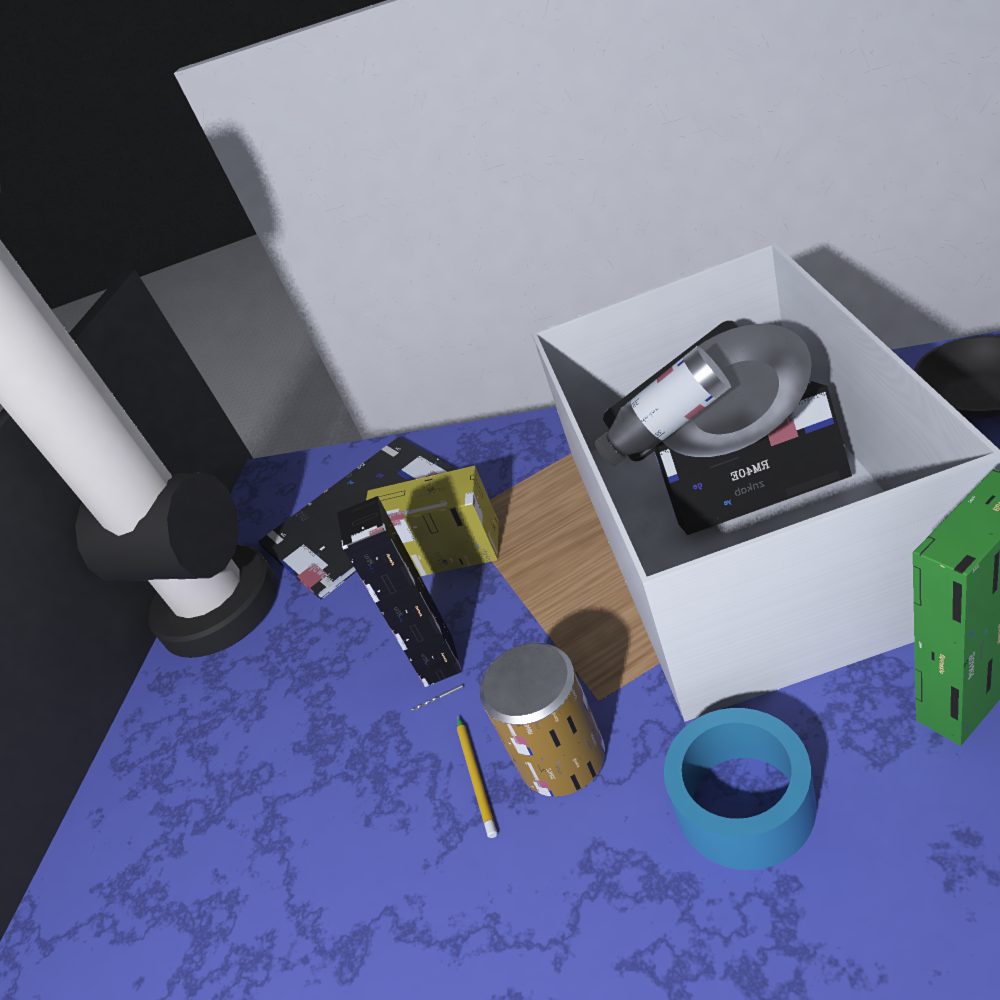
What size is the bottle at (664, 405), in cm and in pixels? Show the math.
True size ≈ 13.0 cm
Edge pixels: (602, 456), (716, 364)
Size in the image = √((716 − 602)² + (456 − 364)²) = 146 px
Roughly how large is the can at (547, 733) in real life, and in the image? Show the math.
True size ≈ 12.5 cm
Edge pixels: (512, 648), (572, 793)
Size in the image = √((572 − 512)² + (793 − 648)²) = 157 px
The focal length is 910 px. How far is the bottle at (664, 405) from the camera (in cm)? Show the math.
Distance from the camera = focal length × true size ÷ size in the image = 910 × 13.0 ÷ 146 = 81.0 cm
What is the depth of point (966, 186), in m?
1.205
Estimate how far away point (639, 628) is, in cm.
82.1
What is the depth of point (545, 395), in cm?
153.0
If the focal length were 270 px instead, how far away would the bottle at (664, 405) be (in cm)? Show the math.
Distance from the camera = focal length × true size ÷ size in the image = 270 × 13.0 ÷ 146 = 24.0 cm
